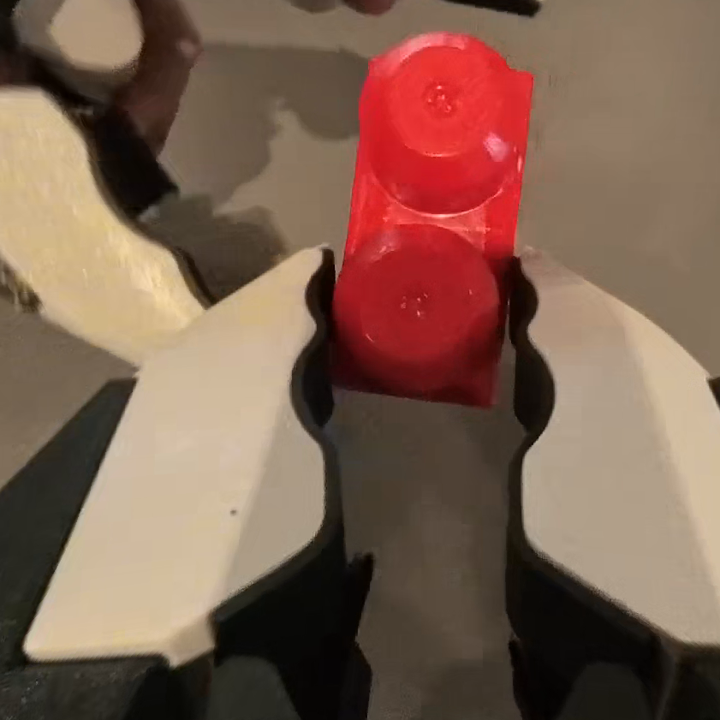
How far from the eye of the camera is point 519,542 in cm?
7.2

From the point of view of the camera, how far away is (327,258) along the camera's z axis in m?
0.122

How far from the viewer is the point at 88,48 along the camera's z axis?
0.519ft

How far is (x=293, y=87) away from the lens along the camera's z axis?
0.972 ft

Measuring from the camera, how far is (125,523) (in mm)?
77

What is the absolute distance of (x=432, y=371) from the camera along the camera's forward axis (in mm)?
107

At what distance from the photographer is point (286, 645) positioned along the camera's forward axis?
7.4cm

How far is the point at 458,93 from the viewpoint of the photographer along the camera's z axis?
10.5 centimetres
